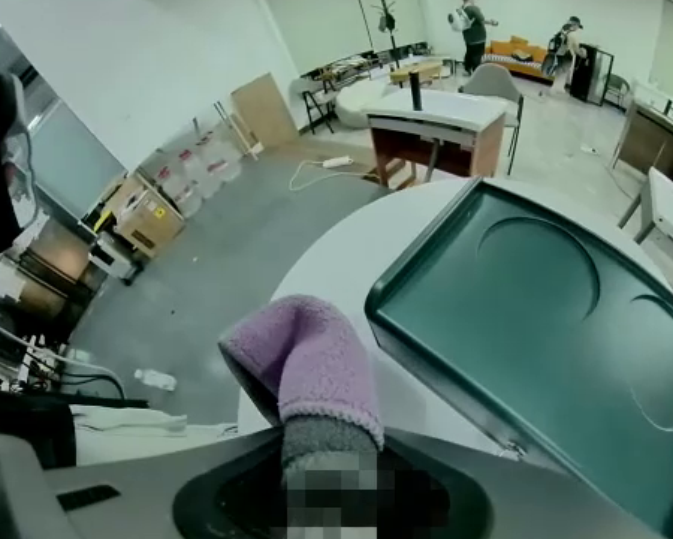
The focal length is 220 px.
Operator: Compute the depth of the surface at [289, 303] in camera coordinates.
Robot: 0.12m
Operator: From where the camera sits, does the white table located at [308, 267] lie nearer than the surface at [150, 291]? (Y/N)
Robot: Y
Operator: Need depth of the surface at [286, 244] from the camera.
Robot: 1.36m
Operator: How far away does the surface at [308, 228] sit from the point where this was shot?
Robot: 1.38m
